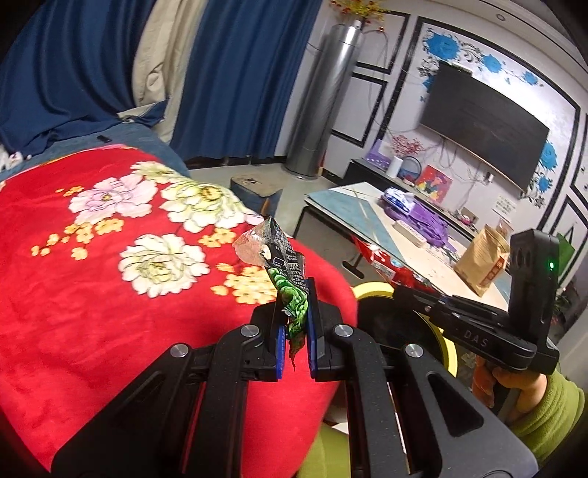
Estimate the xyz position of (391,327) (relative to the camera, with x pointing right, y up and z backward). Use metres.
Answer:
(0.223, -0.213, -0.454)

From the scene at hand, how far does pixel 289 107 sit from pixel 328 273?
228.9cm

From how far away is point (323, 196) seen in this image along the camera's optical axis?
37.88 inches

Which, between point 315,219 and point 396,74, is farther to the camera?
point 396,74

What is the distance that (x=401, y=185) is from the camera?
5.833 ft

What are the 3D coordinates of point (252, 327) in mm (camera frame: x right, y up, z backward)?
(-15, -35, -78)

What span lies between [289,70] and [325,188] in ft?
4.185

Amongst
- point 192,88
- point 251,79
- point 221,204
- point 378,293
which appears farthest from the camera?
point 251,79

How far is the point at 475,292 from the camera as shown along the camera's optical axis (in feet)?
2.255

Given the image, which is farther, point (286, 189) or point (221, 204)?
point (286, 189)

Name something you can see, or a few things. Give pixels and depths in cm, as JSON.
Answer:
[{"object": "red floral blanket", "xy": [110, 276], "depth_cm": 19.1}, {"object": "brown paper bag", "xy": [481, 261], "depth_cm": 65.5}]

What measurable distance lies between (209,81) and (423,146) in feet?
6.470

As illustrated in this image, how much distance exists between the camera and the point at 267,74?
1.673 metres

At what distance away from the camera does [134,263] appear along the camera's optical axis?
0.219 m

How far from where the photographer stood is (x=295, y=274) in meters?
0.103

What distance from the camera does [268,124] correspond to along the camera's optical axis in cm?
201.4

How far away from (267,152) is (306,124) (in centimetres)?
50.4

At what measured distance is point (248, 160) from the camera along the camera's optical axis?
2.239 metres
